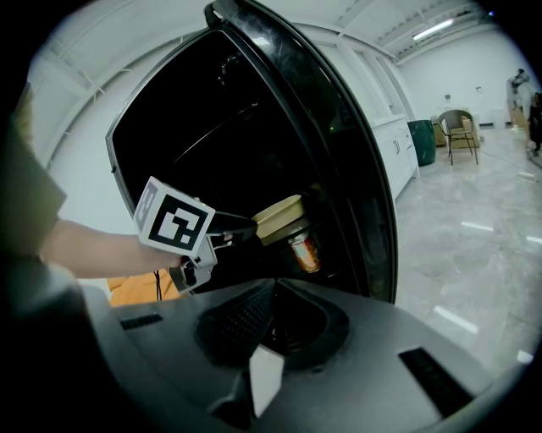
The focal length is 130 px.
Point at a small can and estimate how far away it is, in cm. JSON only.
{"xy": [301, 243], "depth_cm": 29.3}
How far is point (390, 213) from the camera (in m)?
0.104
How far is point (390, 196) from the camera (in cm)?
10.0
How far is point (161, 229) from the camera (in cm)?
11.0
